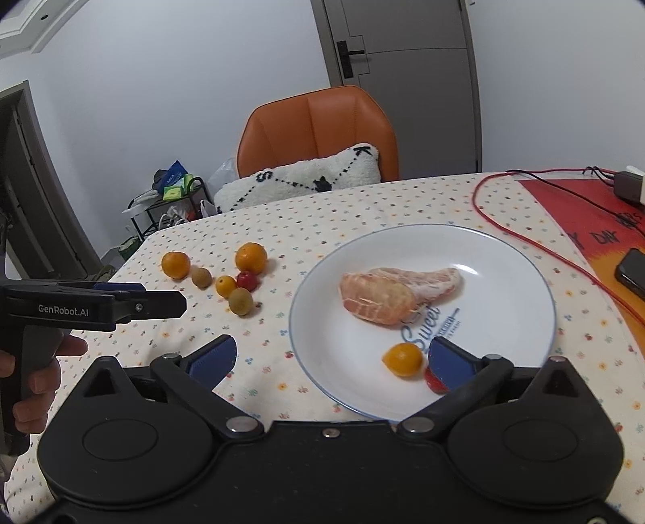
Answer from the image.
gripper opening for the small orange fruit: 2.5 cm
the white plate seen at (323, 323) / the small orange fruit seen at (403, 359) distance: 7.9 cm
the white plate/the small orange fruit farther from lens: the white plate
